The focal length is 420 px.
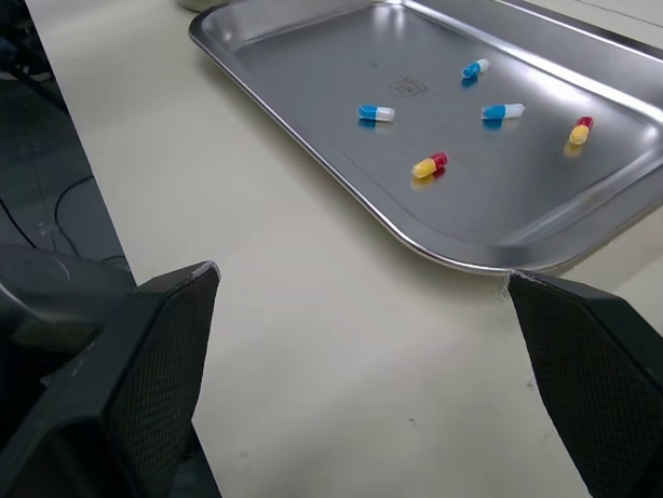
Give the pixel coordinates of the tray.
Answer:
(310, 76)

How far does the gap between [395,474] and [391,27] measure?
1.050 feet

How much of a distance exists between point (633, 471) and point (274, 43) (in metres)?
0.336

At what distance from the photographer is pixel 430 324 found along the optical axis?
0.158m

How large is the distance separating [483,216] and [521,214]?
0.69 inches

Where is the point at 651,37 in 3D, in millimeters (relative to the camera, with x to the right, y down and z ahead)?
(233, -154, 302)

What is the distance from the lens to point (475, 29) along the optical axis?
32.3 cm

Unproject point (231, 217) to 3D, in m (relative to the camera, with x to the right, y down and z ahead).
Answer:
(-0.048, -0.015, 0.202)

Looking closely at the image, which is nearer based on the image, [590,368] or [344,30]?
[590,368]

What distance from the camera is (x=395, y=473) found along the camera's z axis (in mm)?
126

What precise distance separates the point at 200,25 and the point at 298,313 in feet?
0.790

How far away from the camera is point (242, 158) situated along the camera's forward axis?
0.762 feet

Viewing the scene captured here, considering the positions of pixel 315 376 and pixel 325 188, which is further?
pixel 325 188

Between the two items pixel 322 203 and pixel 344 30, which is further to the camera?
pixel 344 30

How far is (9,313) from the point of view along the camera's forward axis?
1.026ft

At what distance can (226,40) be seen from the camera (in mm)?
311

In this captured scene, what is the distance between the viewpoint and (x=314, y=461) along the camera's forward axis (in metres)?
0.130

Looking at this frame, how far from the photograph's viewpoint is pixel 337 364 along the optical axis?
15.0 centimetres
